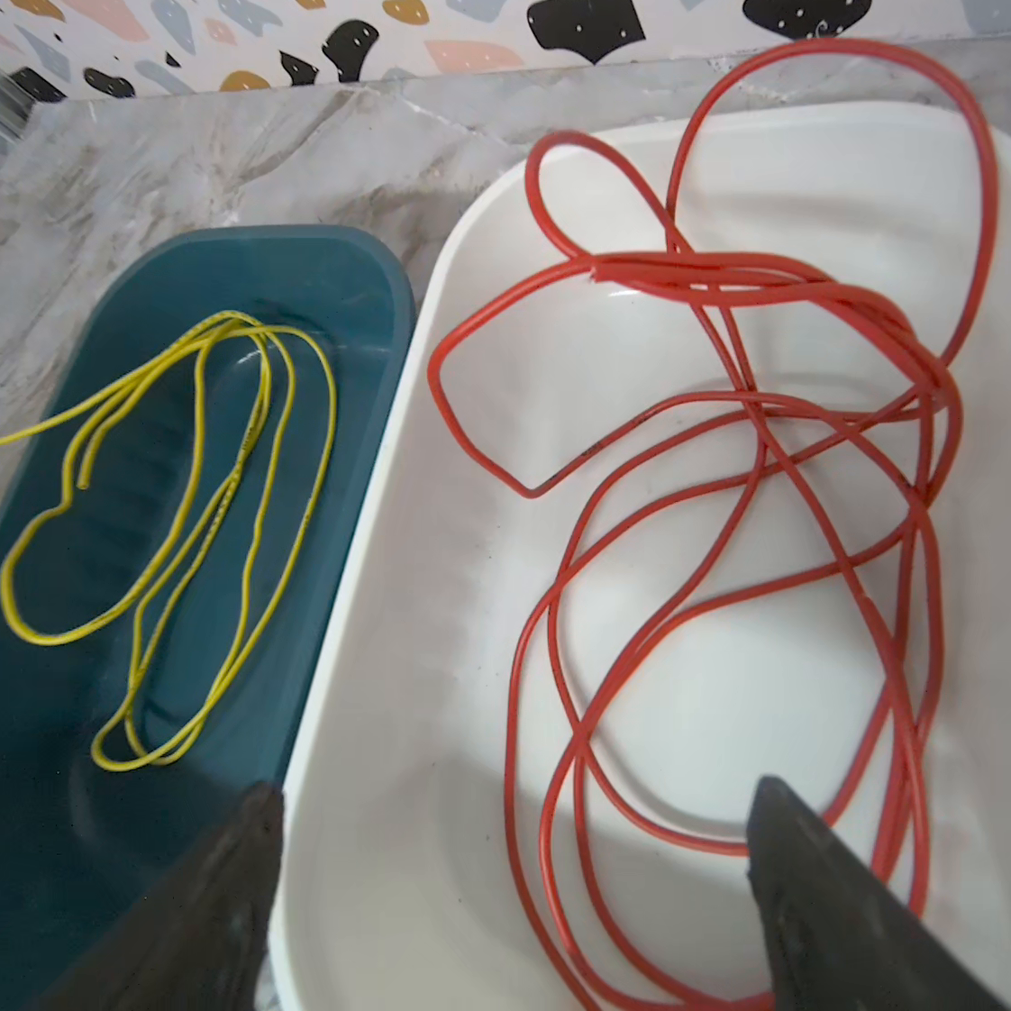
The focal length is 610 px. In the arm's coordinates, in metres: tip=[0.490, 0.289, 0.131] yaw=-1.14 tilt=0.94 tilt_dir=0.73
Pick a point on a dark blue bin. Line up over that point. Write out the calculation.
Dark blue bin: pixel (21, 847)
Where the gripper would land: (641, 779)
Offset right in the picture ≈ -0.228 m
Offset up in the picture ≈ -0.021 m
Picture right, in the arm's axes = (cos(yaw), sin(yaw)) = (cos(-1.14), sin(-1.14)) = (0.418, -0.909)
Picture up, in the arm's axes = (-sin(yaw), cos(yaw)) = (0.909, 0.418)
Move = offset right · picture right + offset up · picture up = -0.228 · (0.418, -0.909) + (-0.021) · (0.909, 0.418) = (-0.114, 0.198) m
Target = tip + move = (0.490, 0.289) + (-0.114, 0.198) = (0.376, 0.487) m
Length of the move = √((-0.114)² + 0.198²) = 0.228 m
Already lined up (within 0.02 m)? 0.228 ≥ 0.02, so no
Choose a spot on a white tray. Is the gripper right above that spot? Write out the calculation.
White tray: pixel (844, 186)
Where the gripper would land: (641, 779)
Offset right in the picture ≈ 0.081 m
Offset up in the picture ≈ 0.143 m
Picture right, in the arm's axes = (cos(yaw), sin(yaw)) = (cos(-1.14), sin(-1.14)) = (0.418, -0.909)
Picture up, in the arm's axes = (-sin(yaw), cos(yaw)) = (0.909, 0.418)
Move = offset right · picture right + offset up · picture up = 0.081 · (0.418, -0.909) + 0.143 · (0.909, 0.418) = (0.164, -0.014) m
Target = tip + move = (0.490, 0.289) + (0.164, -0.014) = (0.654, 0.275) m
Length of the move = √(0.164² + (-0.014)²) = 0.165 m
Lined up (within 0.02 m)? 0.165 ≥ 0.02, so no
